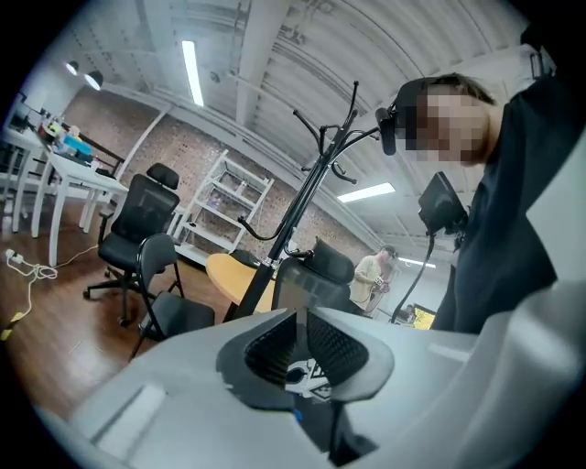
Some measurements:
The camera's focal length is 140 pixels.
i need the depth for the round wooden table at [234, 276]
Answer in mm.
Approximately 775 millimetres
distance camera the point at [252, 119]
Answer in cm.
Approximately 216.5 centimetres
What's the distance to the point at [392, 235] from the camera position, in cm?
Approximately 348.8 centimetres
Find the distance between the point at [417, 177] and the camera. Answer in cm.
Approximately 159.9 centimetres
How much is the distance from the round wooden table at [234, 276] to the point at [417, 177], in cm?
Approximately 264.2 centimetres
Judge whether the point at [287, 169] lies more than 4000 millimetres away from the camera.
Nope
